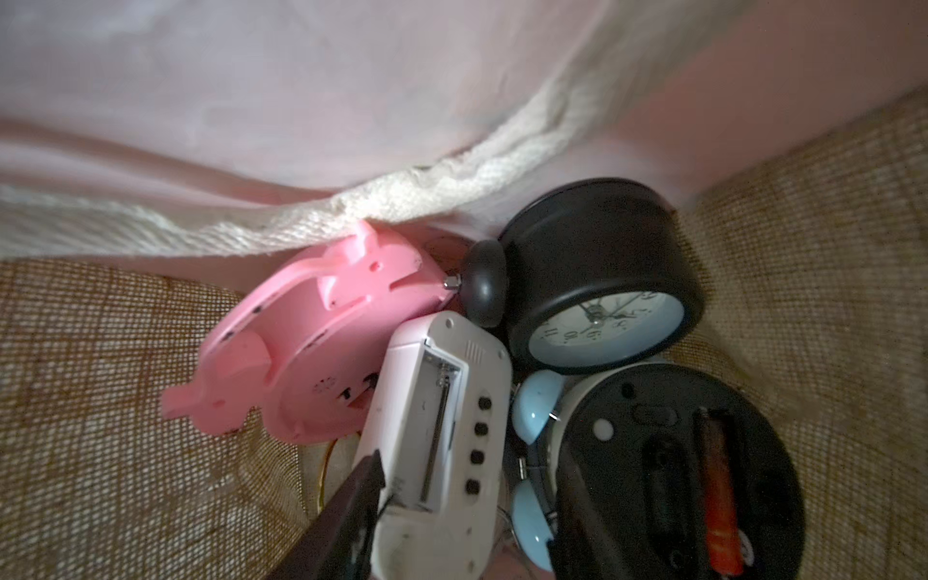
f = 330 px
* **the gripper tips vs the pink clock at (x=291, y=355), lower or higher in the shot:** lower
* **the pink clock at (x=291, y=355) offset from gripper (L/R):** left 6.2 cm
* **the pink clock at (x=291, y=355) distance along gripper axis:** 3.2 cm
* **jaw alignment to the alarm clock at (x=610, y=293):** right 5.4 cm / up 3.3 cm
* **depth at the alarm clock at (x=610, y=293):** 11.9 cm
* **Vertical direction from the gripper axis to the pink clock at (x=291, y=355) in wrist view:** up
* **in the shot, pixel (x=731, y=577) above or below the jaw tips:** below
